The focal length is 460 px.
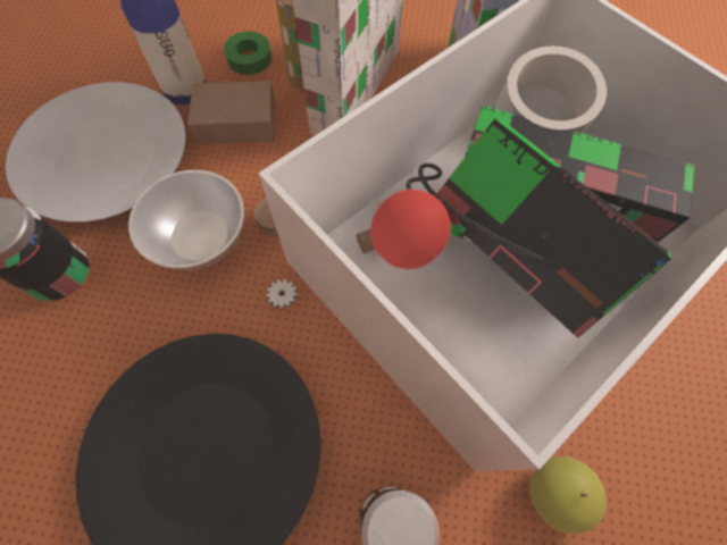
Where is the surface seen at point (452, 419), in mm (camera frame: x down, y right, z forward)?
(124, 75, 385)

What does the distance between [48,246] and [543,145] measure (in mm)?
485

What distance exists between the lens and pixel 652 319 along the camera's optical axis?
0.353 metres

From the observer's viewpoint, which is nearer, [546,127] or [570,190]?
[570,190]

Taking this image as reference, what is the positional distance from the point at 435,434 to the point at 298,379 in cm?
14.8

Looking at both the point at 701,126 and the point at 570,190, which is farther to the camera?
the point at 701,126

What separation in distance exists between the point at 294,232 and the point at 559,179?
0.229 m

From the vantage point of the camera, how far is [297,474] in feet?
1.402

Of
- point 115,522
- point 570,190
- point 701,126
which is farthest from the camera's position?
point 701,126

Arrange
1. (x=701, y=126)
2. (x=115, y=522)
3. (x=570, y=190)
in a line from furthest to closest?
(x=701, y=126) > (x=115, y=522) > (x=570, y=190)

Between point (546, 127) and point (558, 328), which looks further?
point (558, 328)

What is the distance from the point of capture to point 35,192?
1.791 feet

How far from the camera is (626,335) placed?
379 mm

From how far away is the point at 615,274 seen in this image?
14.40 inches

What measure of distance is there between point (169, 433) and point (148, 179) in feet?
1.002

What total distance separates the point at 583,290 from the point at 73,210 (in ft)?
1.821

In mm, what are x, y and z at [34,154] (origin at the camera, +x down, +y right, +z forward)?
(-148, -413, 572)

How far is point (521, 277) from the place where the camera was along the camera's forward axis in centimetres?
40.5

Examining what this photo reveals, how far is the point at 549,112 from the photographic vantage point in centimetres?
60.9

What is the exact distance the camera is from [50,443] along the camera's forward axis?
1.469 feet

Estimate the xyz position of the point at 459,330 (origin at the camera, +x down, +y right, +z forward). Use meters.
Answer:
(0.064, 0.105, 0.499)

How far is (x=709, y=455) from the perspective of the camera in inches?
17.87

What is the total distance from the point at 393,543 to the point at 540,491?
168 mm
